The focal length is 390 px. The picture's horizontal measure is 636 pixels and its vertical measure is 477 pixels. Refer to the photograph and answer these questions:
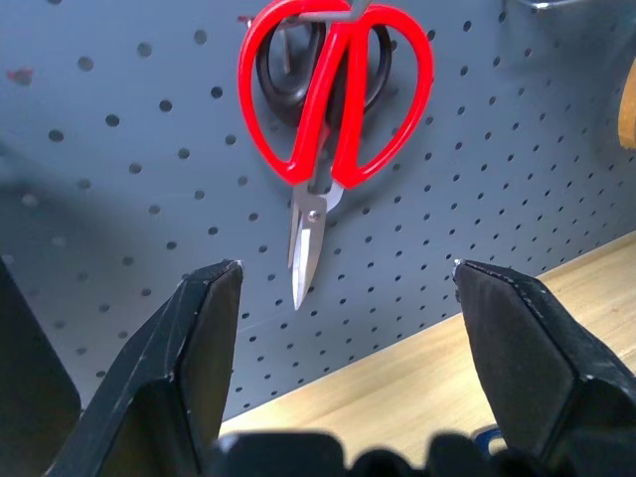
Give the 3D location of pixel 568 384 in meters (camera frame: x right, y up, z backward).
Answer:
(0.041, -0.024, -0.063)

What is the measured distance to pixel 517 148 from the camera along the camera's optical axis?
0.909ft

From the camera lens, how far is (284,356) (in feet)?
1.019

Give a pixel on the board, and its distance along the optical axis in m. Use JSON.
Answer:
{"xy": [118, 149], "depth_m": 0.183}

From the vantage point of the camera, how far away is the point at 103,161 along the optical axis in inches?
7.25

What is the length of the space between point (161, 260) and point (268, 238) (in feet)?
0.208

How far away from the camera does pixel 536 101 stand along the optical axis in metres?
0.261

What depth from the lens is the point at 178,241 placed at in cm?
22.2

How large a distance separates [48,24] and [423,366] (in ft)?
1.068

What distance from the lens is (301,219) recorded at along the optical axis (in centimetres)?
21.0

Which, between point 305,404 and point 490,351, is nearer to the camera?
point 490,351

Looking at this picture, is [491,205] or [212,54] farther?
[491,205]

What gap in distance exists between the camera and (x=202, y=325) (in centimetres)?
7.3

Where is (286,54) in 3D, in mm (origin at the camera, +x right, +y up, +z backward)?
(-14, 84, -177)

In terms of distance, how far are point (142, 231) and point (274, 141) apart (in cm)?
8.6

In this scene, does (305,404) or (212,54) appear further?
(305,404)

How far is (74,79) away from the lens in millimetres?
162

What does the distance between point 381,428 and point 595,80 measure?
29.6 cm
